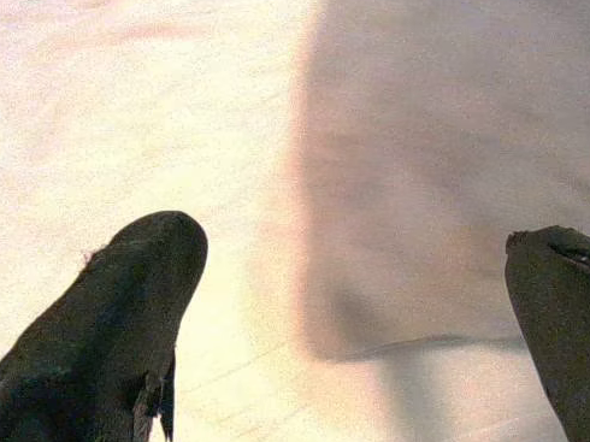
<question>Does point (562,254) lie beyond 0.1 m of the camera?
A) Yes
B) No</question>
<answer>B</answer>
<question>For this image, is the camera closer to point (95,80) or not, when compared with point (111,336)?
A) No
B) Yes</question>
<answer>A</answer>
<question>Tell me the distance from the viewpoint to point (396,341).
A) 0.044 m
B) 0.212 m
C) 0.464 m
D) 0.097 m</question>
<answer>B</answer>
